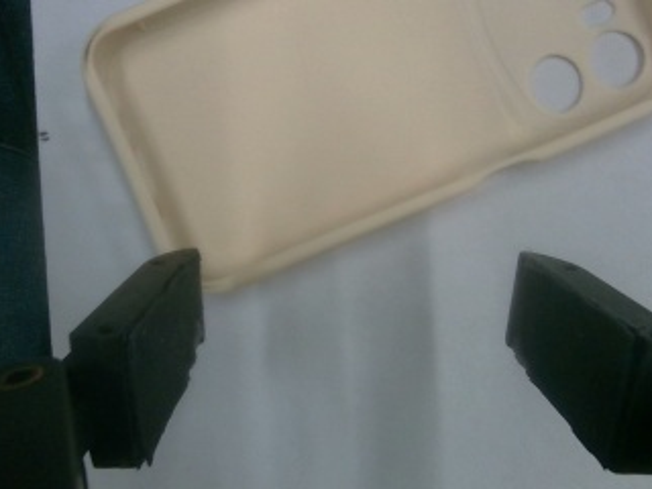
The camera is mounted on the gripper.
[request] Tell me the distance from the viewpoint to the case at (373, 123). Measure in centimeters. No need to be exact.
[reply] 14 cm from the camera.
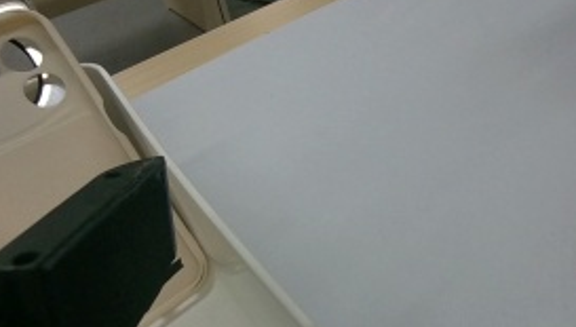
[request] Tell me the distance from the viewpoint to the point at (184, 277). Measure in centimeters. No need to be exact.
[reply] 26 cm from the camera.
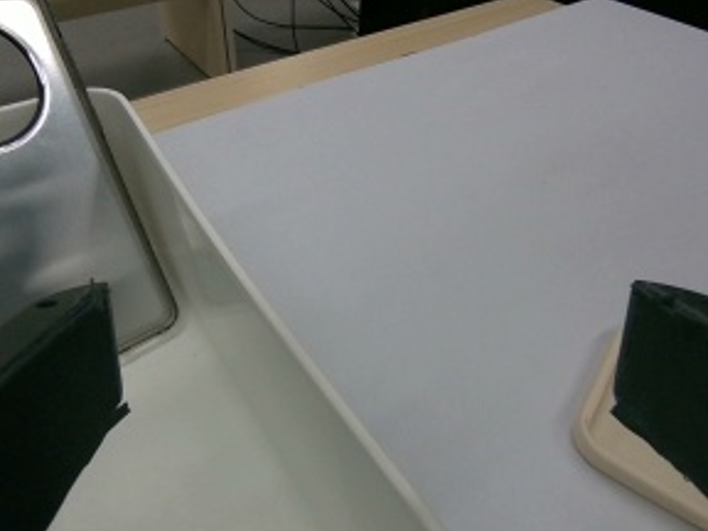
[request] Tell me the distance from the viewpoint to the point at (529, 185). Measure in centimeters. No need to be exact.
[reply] 36 cm from the camera.
